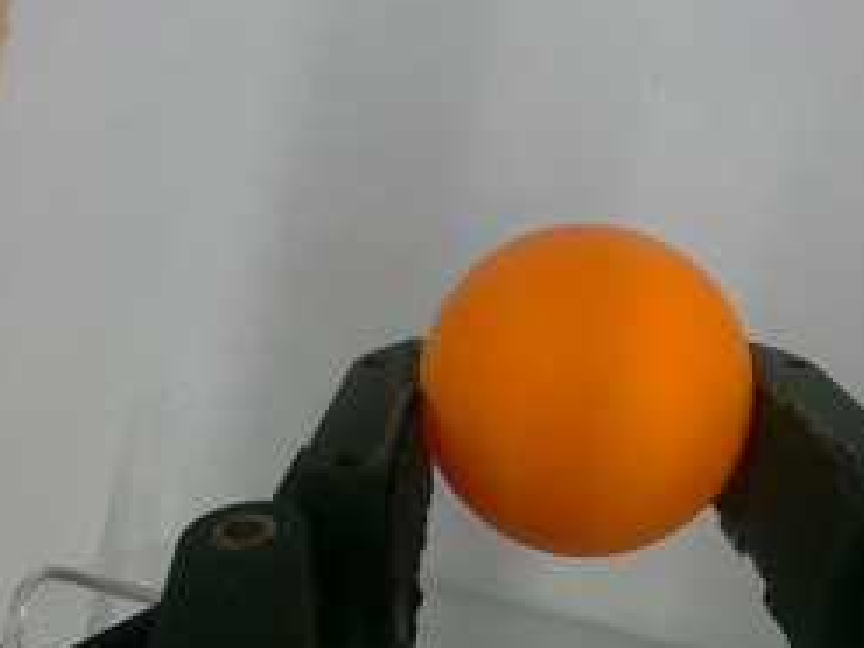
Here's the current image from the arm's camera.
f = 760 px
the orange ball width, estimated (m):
0.03
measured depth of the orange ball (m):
0.07
